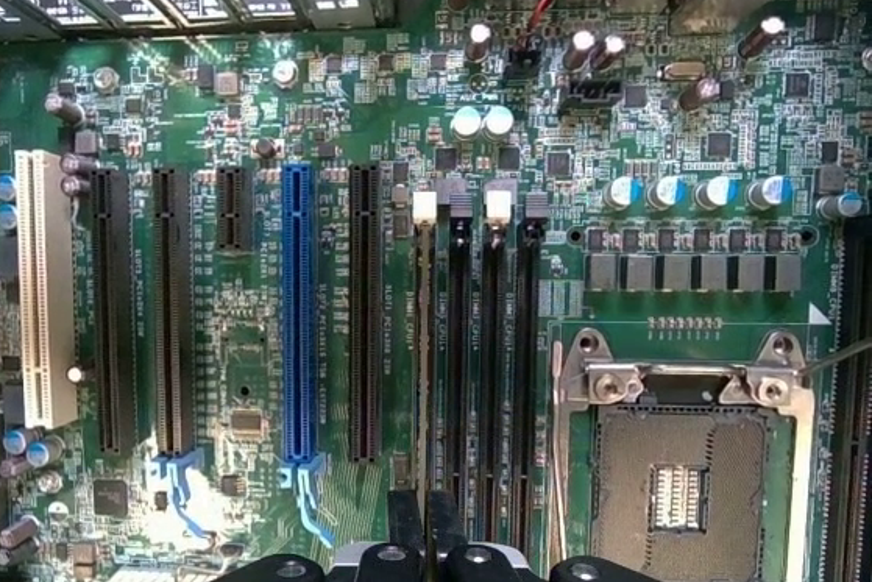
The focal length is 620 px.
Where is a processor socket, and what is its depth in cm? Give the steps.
Location: (684, 493)
Opposite edges: (549, 463), (813, 470)
Size in pixels = √((813 - 549)² + (470 - 463)²) = 264 px
Actual size ≈ 7.8 cm
Distance = focal length × actual size / size in pixels = 620 × 7.8 / 264 = 18.3 cm
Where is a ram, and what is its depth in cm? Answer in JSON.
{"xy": [421, 347], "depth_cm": 18.4}
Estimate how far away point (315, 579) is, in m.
0.100
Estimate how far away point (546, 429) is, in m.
0.187
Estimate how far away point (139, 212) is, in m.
0.195
